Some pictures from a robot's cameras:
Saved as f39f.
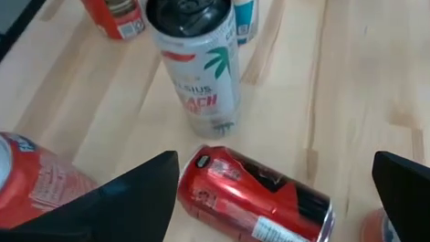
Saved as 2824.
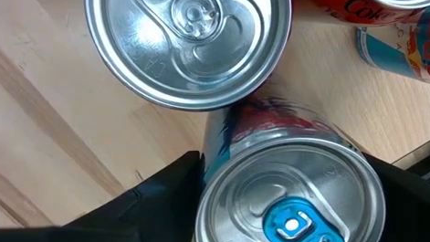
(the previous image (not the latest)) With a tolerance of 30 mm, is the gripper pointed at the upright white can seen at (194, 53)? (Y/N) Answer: N.
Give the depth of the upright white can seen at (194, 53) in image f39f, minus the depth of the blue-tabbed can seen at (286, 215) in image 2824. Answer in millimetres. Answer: 110 mm.
